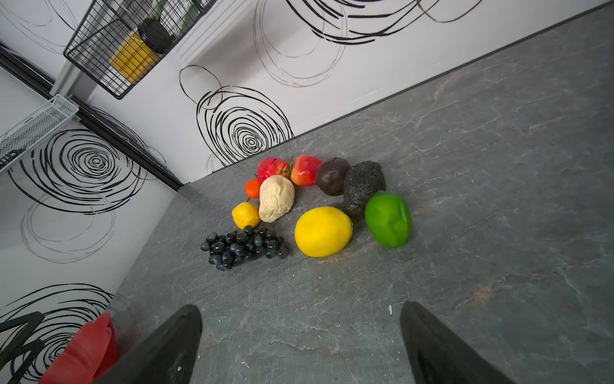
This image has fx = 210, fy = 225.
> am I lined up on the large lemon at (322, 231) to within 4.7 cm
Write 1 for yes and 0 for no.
0
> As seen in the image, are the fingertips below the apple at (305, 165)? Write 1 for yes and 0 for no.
1.
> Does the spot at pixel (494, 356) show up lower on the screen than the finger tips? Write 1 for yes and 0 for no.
1.
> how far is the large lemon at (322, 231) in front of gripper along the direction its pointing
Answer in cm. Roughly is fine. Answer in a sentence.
The along-axis distance from the fingertips to the large lemon at (322, 231) works out to 17 cm.
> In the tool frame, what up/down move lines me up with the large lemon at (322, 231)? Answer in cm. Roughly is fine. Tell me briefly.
Go 8 cm down.
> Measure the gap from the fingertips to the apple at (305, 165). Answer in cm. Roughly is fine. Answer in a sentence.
The distance from the fingertips to the apple at (305, 165) is 32 cm.
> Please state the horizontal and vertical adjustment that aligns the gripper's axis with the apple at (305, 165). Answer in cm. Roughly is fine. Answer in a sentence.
It's 1 cm right and 5 cm down in the gripper's frame.
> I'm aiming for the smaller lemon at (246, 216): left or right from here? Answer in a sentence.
To bring the tool in line with the smaller lemon at (246, 216), nudge it left.
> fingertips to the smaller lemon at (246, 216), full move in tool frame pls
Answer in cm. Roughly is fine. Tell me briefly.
Shift 11 cm left, 14 cm down and 29 cm forward.
